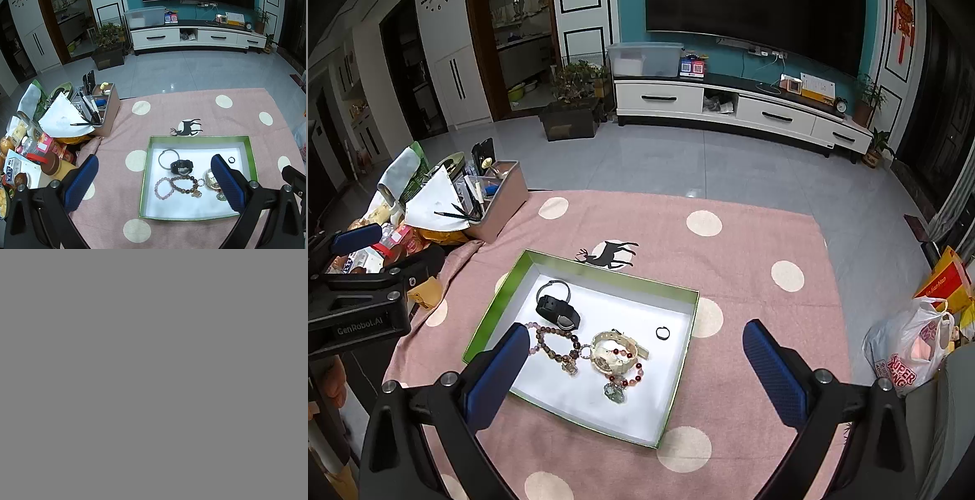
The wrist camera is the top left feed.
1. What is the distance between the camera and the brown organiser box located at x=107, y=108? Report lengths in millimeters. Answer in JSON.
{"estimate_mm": 432}
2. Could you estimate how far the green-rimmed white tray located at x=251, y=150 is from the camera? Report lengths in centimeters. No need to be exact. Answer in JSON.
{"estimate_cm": 30}
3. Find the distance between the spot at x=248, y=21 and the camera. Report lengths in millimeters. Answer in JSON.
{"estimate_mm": 1311}
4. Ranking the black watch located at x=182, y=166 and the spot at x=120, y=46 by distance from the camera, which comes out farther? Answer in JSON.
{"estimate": "spot at x=120, y=46"}
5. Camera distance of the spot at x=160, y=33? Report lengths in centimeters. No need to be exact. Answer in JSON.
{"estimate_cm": 142}
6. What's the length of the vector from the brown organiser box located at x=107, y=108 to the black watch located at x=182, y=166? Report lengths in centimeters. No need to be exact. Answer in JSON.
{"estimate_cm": 29}
